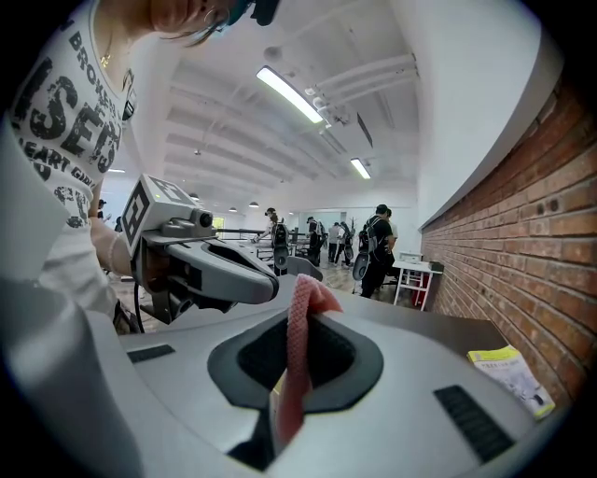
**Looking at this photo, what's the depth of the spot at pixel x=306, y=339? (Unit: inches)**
Depth: 3.1 in.

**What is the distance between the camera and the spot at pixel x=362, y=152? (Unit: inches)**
The depth is 109.0 in.

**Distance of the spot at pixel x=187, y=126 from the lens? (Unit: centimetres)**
Roughly 227.3 cm from the viewpoint.

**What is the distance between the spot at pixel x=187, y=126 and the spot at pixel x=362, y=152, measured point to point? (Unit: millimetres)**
They're about 4165 mm apart.

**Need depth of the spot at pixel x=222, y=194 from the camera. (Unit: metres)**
About 5.429 m from the camera.

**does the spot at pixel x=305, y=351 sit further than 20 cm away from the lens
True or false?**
False

